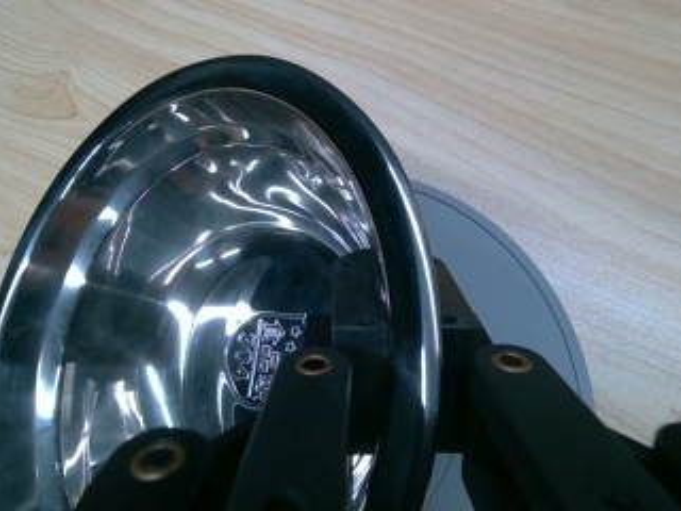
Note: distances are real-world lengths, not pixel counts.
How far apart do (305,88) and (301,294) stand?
0.209ft

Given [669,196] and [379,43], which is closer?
[669,196]

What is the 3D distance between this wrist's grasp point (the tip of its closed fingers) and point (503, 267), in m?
0.058

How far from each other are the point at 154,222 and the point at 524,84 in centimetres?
14.3

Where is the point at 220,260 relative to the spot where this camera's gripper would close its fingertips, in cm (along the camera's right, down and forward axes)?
(-4.9, -0.5, 3.8)

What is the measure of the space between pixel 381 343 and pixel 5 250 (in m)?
0.183

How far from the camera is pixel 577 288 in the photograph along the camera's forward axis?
14.8 cm

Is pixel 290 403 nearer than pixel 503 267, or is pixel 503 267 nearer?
pixel 290 403

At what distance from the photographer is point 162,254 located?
0.150m

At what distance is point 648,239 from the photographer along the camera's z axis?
0.490ft

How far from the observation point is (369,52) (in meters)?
0.191

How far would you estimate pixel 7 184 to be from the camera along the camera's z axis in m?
0.199

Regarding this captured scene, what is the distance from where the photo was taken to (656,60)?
0.169 m

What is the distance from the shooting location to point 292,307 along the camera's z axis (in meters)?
0.136

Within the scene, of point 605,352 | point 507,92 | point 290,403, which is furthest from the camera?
point 507,92

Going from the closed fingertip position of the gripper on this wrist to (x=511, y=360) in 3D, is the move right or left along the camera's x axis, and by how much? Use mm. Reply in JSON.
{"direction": "right", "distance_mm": 17}

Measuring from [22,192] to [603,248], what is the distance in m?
0.227

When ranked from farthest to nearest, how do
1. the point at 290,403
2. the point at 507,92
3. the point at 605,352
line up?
the point at 507,92 > the point at 605,352 > the point at 290,403

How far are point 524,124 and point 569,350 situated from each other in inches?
3.26

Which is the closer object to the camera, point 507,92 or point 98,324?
point 98,324

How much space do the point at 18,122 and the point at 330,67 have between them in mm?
144

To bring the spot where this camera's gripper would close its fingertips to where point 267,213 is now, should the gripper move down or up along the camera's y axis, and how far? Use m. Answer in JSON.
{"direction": "up", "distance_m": 0.019}

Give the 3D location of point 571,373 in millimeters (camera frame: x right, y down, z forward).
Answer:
(69, 36, 138)

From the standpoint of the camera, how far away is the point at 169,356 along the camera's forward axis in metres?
0.148

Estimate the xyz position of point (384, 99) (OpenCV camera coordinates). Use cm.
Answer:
(1.7, -6.2, 18.3)

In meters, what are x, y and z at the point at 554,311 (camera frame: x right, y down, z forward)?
(0.067, 0.018, 0.144)

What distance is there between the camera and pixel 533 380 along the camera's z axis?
6.6 centimetres
